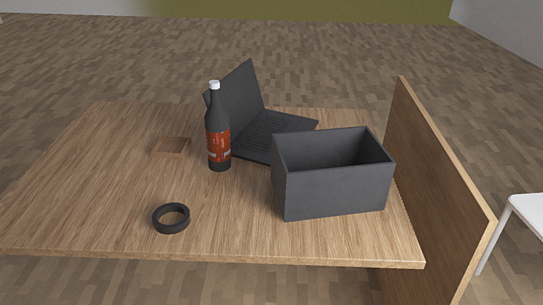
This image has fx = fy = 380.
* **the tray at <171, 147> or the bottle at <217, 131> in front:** the bottle
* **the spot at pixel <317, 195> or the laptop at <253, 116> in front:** the spot at pixel <317, 195>
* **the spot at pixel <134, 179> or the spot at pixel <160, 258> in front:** the spot at pixel <160, 258>
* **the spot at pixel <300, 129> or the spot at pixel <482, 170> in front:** the spot at pixel <300, 129>
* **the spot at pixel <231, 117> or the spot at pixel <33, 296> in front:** the spot at pixel <231, 117>
